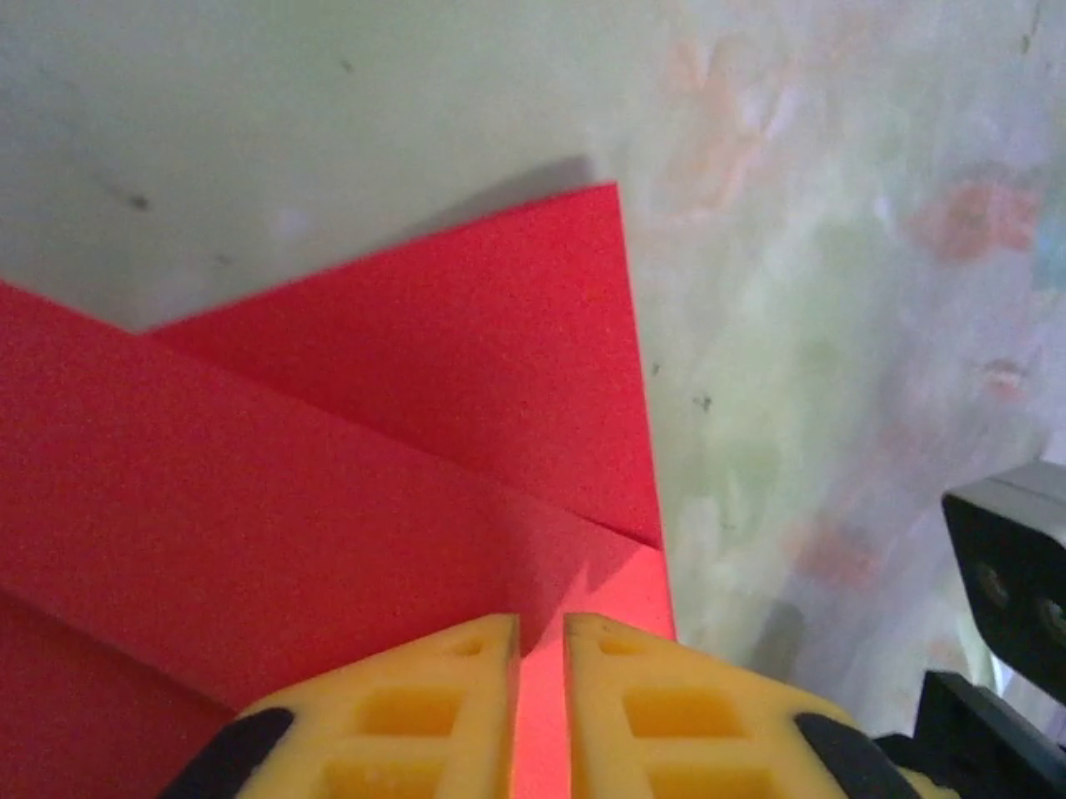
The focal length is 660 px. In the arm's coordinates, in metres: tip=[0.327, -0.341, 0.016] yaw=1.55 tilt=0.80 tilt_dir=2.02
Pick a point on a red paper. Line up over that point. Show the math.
Red paper: at (475, 342)
Where the gripper would land: (540, 603)
Gap right in the image ~ -0.012 m
Gap up in the image ~ 0.039 m
Image right, in the arm's axes = (cos(yaw), sin(yaw)) = (cos(1.55), sin(1.55)) = (0.021, 1.000)
Image up, in the arm's axes = (-sin(yaw), cos(yaw)) = (-1.000, 0.021)
Move = gap right * image right + gap up * image up = -0.012 * (0.021, 1.000) + 0.039 * (-1.000, 0.021) = (-0.039, -0.011) m
Goal = tip + move = (0.327, -0.341) + (-0.039, -0.011) = (0.288, -0.352) m
Distance to move = sqrt((-0.039)**2 + (-0.011)**2) = 0.041 m
Already lined up (within 0.02 m)? 0.041 >= 0.02, so no
